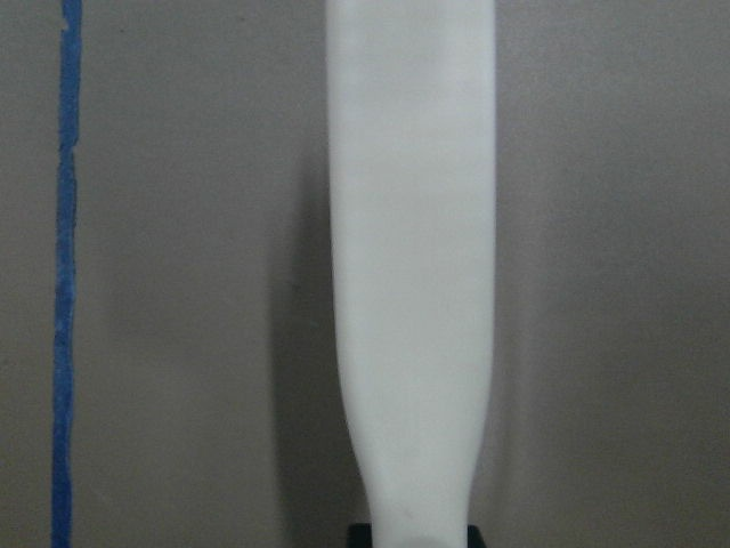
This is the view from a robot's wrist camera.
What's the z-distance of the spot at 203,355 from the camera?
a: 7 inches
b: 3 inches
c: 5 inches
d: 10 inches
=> d
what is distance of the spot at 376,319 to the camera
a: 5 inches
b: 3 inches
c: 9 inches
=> a
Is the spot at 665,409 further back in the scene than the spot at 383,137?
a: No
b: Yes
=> b
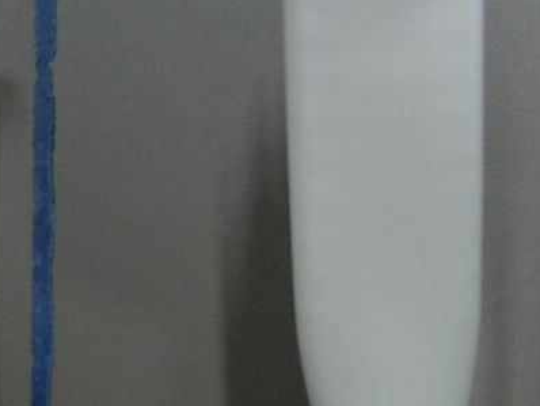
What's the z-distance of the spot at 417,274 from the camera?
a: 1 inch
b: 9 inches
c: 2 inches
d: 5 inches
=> d
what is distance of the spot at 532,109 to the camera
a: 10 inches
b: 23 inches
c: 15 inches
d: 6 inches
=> a
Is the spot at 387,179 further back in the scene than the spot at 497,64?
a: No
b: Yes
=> a
